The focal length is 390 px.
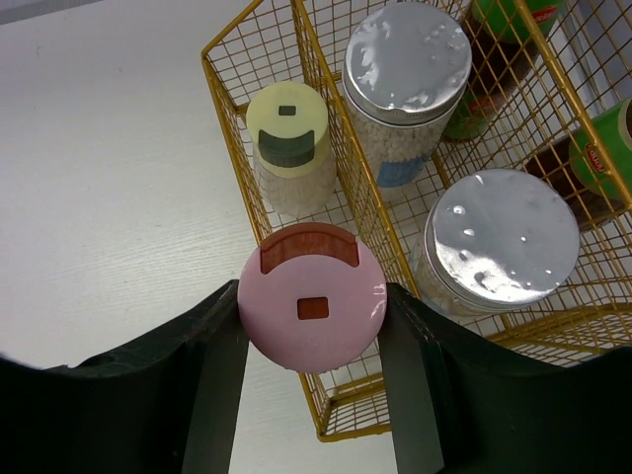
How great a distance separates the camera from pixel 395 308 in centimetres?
11.4

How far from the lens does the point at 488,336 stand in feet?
1.034

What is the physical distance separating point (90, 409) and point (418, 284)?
187 millimetres

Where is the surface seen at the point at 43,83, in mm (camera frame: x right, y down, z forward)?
(-287, -162, 410)

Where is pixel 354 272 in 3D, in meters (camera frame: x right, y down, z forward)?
(0.013, 0.011, 0.120)

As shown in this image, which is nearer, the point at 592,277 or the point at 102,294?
the point at 592,277

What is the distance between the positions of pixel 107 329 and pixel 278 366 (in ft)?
0.530

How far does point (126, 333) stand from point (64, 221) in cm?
12.9

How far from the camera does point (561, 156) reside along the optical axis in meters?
0.188

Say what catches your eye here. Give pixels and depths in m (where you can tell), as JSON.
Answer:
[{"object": "gold wire basket", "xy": [229, 96]}, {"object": "pink-lidded jar", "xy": [312, 309], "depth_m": 0.119}, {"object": "slim dark sauce bottles", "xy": [593, 155]}, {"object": "pale yellow-green-lidded jar", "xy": [287, 133], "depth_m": 0.214}]

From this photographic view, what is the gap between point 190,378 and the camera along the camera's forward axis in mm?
81

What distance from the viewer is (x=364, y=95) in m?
0.174

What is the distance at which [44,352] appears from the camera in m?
0.352

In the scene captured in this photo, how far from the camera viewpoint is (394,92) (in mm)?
171

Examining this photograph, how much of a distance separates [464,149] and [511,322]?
15.2 cm

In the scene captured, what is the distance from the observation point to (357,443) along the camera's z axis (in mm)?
311

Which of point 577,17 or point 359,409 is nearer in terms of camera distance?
point 359,409

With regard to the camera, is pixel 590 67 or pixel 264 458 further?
pixel 590 67
